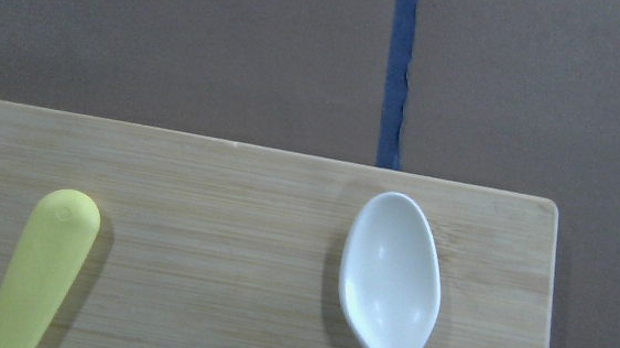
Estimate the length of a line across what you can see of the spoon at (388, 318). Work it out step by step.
True span ≈ 3.0 cm
Edges: (347, 318), (436, 318)
Span in the image = 436 - 347 = 89 px
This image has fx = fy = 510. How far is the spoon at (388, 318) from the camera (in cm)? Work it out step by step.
Distance = focal length * true span / span in the image = 510 * 3.0 / 89 = 17.2 cm
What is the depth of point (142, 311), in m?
0.174
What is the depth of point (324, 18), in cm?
21.4
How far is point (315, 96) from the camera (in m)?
0.207
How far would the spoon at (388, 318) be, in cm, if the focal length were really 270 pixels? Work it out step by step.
Distance = focal length * true span / span in the image = 270 * 3.0 / 89 = 9.1 cm
